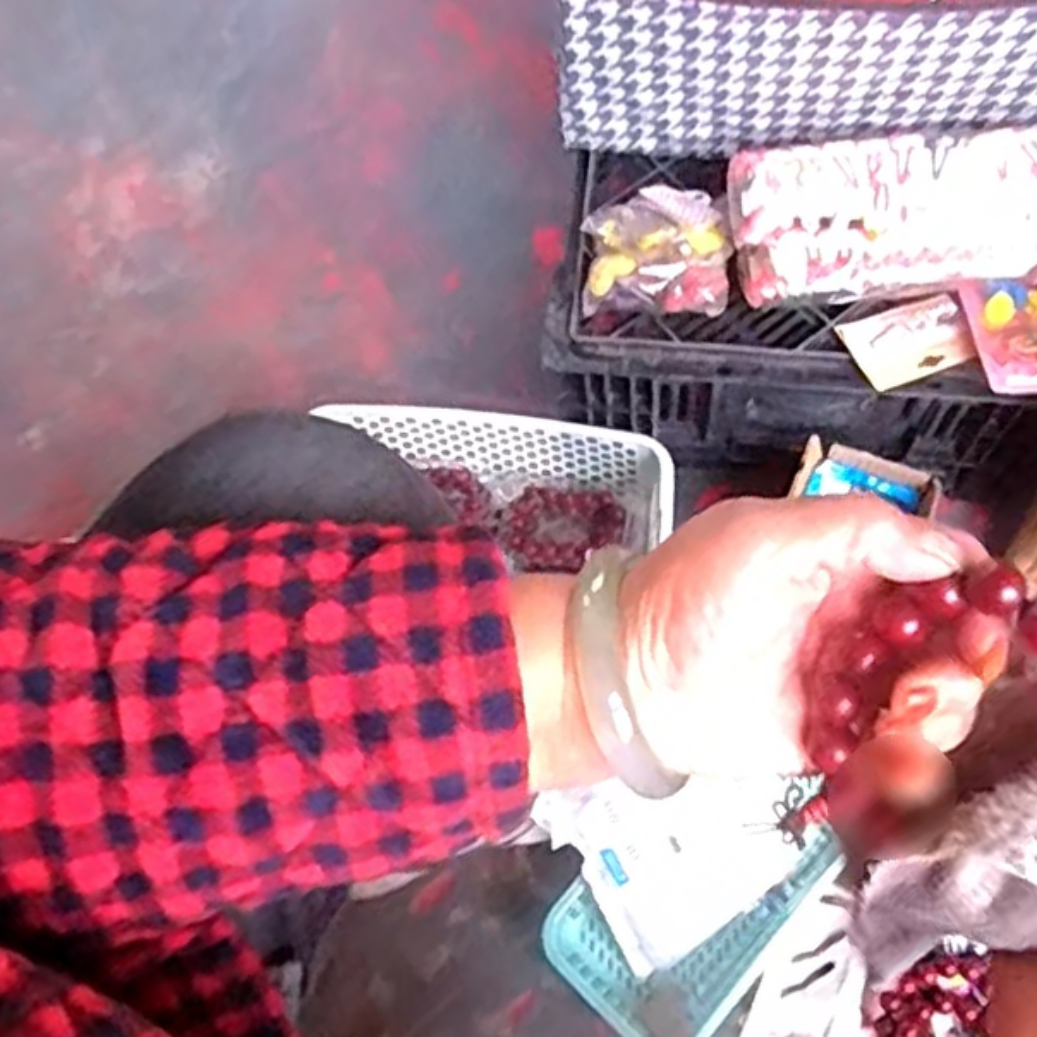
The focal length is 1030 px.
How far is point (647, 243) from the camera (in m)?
0.692
